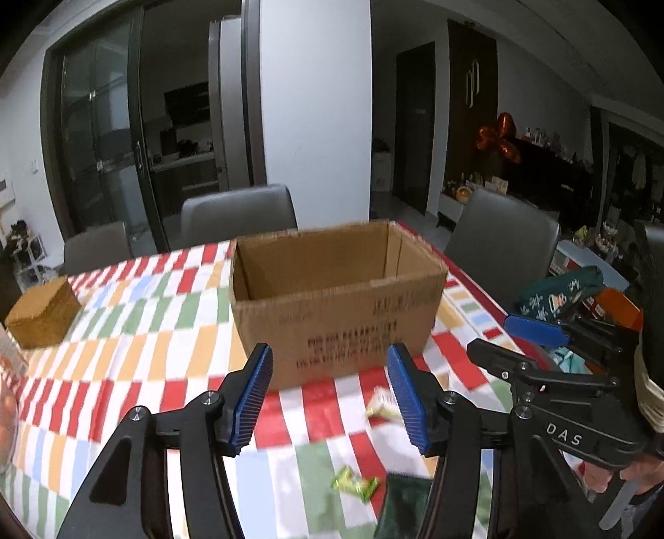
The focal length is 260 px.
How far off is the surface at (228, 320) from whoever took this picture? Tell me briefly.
The surface at (228, 320) sits 16.4 inches from the camera.
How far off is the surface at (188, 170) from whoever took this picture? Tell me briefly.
The surface at (188, 170) sits 110.5 inches from the camera.
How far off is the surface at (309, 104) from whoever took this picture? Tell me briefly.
The surface at (309, 104) sits 45.7 inches from the camera.
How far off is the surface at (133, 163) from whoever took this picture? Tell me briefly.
The surface at (133, 163) sits 44.9 inches from the camera.
